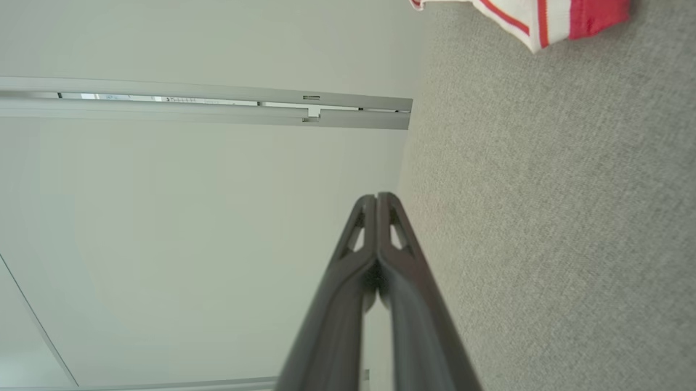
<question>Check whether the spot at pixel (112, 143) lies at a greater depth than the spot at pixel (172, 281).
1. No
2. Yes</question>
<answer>1</answer>
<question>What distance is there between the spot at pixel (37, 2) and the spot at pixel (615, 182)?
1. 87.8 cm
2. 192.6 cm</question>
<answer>1</answer>
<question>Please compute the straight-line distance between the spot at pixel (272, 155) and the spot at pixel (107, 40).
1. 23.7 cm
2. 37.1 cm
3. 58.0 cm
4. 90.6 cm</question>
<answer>2</answer>
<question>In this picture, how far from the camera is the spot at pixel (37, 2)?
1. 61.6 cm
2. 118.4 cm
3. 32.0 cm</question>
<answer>1</answer>
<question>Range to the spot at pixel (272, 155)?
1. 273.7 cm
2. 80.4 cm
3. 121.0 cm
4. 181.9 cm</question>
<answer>2</answer>
